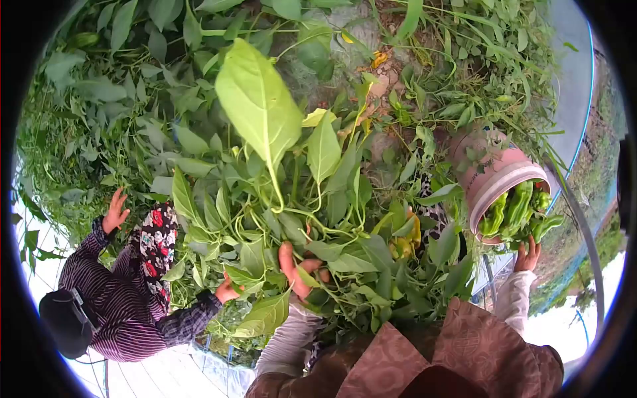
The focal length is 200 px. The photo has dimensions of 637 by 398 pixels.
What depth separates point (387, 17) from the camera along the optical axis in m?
0.414

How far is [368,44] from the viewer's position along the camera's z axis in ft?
1.534

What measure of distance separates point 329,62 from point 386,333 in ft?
1.906

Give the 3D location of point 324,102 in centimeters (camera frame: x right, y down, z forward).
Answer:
(0.3, -26.8, 61.3)

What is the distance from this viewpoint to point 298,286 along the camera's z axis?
0.933 ft

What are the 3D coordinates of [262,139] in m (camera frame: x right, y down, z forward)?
(-0.050, -0.038, 0.158)

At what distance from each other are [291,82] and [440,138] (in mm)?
573

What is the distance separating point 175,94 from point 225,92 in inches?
11.67

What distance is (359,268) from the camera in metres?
0.241

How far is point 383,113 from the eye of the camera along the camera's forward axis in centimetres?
59.4

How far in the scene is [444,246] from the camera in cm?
25.9

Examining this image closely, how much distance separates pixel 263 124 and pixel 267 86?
3.4 cm

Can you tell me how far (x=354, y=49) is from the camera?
0.472 m

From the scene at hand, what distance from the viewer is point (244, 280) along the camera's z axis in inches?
10.67

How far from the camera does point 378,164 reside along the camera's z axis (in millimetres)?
779

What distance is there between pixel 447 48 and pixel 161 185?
2.163ft

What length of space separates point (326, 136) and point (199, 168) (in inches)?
8.34

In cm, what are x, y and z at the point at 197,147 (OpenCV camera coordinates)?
(-18.4, -5.7, 25.4)
